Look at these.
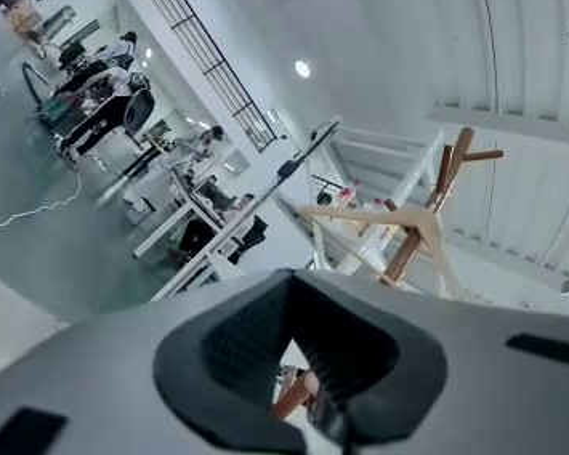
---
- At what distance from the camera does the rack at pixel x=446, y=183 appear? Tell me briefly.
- Looks like 0.43 m.
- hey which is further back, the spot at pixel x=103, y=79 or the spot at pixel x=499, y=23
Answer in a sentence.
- I'd go with the spot at pixel x=103, y=79.
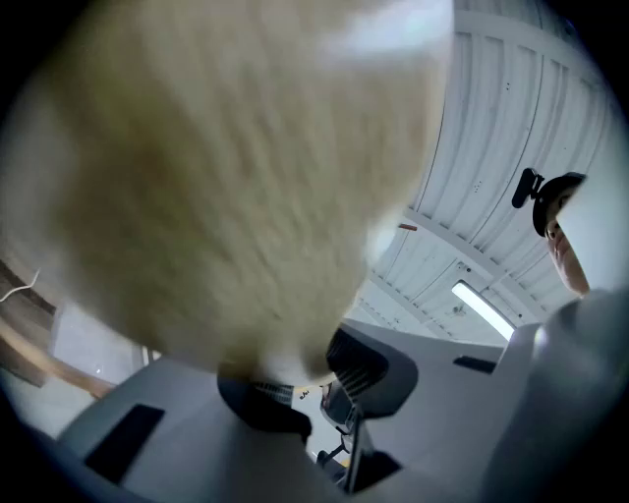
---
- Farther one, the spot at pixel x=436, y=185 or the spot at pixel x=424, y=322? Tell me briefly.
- The spot at pixel x=424, y=322.
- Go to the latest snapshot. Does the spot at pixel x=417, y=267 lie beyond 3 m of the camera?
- no
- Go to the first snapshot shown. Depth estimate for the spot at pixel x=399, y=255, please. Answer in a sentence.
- The spot at pixel x=399, y=255 sits about 0.43 m away.
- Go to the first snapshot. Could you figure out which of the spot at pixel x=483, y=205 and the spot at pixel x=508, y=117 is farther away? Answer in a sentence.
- That would be the spot at pixel x=483, y=205.
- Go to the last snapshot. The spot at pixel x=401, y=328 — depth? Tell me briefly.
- Roughly 3.19 m from the viewpoint.
